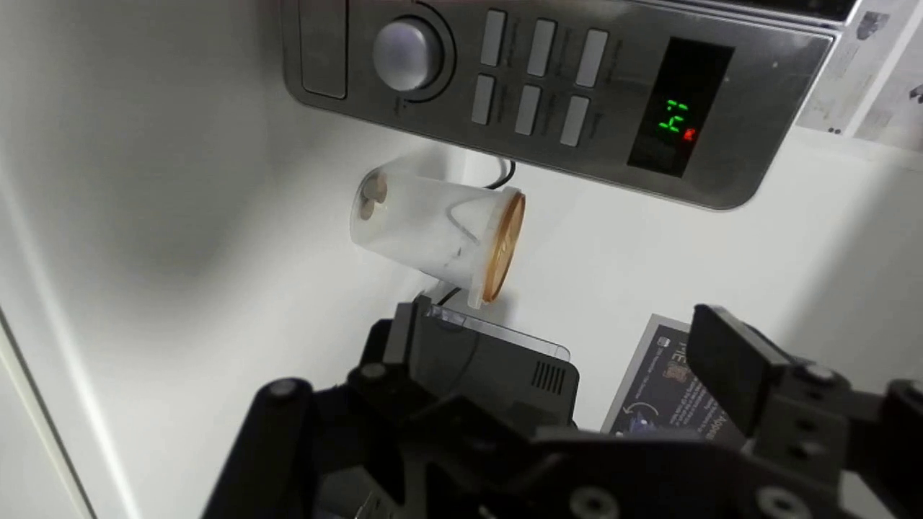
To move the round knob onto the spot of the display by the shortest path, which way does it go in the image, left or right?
right
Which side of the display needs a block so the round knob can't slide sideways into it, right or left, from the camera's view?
left
